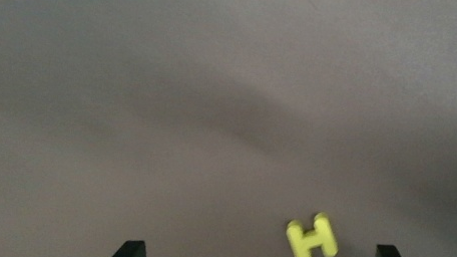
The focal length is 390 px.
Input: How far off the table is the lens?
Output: 0.259 meters
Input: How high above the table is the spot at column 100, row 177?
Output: 0.000 meters
